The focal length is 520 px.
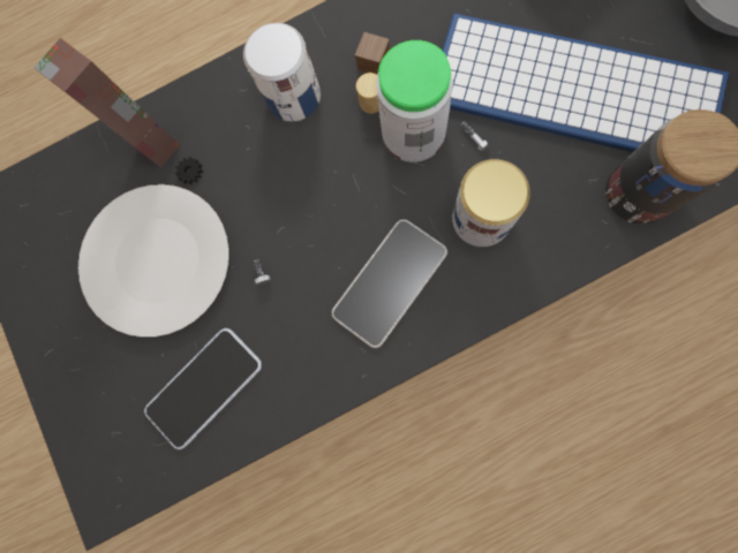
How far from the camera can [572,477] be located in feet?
3.934

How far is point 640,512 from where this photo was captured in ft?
3.858

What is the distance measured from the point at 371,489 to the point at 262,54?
999mm

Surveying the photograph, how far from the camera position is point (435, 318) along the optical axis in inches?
25.31

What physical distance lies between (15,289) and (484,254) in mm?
624

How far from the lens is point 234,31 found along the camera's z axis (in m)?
1.464

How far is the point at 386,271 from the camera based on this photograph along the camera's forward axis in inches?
25.56

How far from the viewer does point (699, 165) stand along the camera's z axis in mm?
500

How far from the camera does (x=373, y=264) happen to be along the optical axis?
0.652 meters

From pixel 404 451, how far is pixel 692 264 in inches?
32.87

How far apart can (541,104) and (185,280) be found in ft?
1.685

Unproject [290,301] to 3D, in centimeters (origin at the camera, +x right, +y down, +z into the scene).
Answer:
(-10.1, 3.2, 66.1)

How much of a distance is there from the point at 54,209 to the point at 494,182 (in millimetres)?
586

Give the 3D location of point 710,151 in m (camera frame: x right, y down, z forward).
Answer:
(0.332, -0.121, 0.501)

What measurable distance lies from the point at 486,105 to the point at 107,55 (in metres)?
1.284

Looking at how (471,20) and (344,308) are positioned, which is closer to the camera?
(344,308)

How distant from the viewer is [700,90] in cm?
64.7

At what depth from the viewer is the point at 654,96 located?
65.3cm

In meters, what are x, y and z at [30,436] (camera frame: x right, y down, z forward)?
(-0.863, 0.407, 1.316)
